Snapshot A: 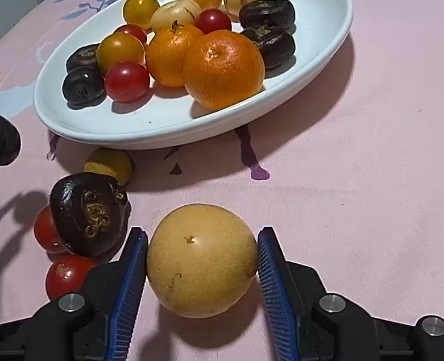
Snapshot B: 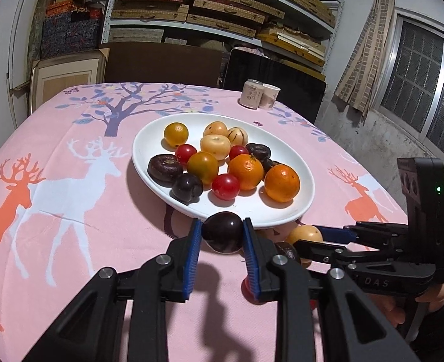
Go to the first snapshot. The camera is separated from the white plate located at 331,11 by 8.9 inches.
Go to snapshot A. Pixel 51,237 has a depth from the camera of 6.6 inches.
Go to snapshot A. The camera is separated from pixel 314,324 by 3.0 inches.
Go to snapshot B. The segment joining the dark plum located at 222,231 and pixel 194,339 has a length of 3.5 inches.
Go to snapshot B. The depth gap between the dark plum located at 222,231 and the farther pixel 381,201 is 8.5 inches.
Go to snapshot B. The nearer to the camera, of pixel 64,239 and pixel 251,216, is pixel 64,239.
